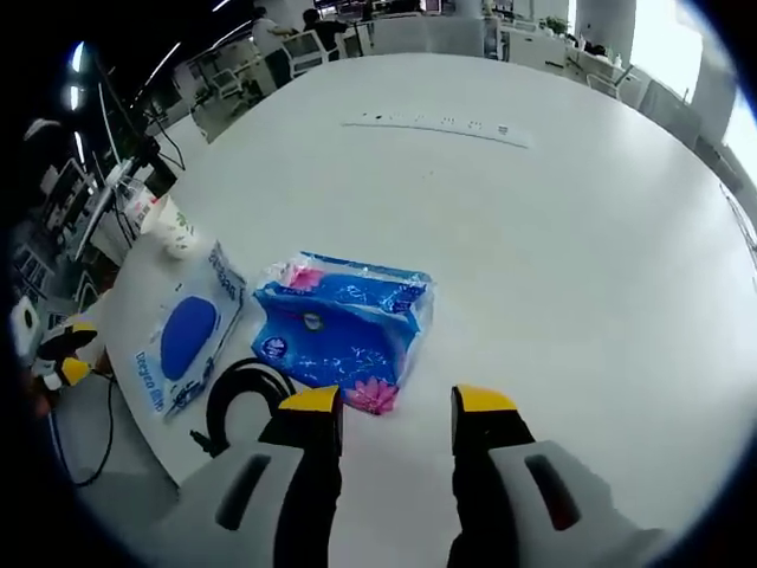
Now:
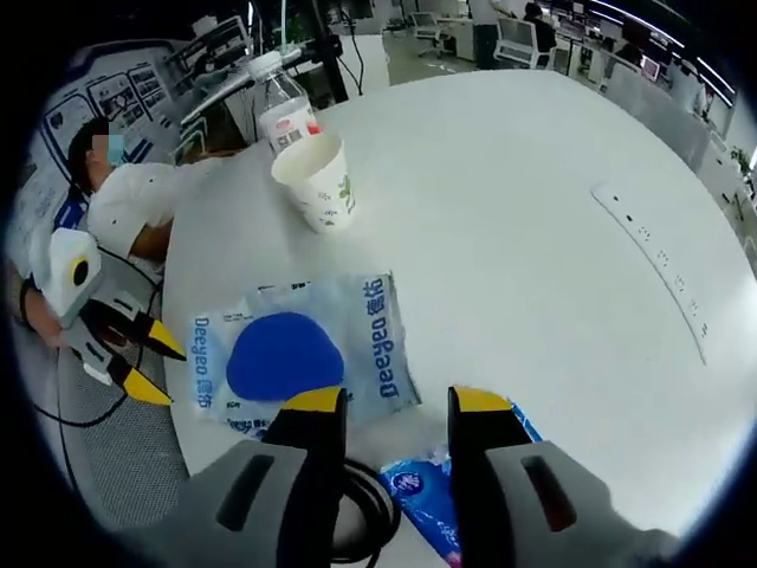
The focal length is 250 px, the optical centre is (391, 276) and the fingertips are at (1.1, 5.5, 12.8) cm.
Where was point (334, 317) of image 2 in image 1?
[202, 286]
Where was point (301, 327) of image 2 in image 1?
[188, 304]
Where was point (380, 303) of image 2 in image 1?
[217, 259]
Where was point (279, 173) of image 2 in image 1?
[145, 230]
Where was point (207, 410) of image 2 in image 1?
[163, 410]
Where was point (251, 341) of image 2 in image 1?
[168, 335]
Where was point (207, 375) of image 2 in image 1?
[155, 386]
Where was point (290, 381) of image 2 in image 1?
[194, 338]
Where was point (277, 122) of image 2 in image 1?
[134, 206]
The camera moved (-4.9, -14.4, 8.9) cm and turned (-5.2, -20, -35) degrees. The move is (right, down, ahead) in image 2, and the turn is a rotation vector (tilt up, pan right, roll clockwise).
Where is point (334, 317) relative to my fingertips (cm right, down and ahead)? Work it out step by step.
In image 1: (202, 286)
Lens distortion: too large to triangulate
Depth by eye ≈ 19.2 cm
Right of the camera ≈ -4.5 cm
Down from the camera ≈ 3.3 cm
From the fingertips = (right, down, depth) - fingertips = (-4.5, 3.3, 19.2) - (1.1, 5.5, 12.8) = (-5.6, -2.2, 6.4) cm
Is that point where the fingertips would close? no
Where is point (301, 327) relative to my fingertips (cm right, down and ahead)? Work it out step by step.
In image 1: (188, 304)
Lens distortion: too large to triangulate
Depth by eye ≈ 18.8 cm
Right of the camera ≈ -7.2 cm
Down from the camera ≈ 4.1 cm
From the fingertips = (right, down, depth) - fingertips = (-7.2, 4.1, 18.8) - (1.1, 5.5, 12.8) = (-8.3, -1.4, 6.0) cm
Is that point where the fingertips would close? no
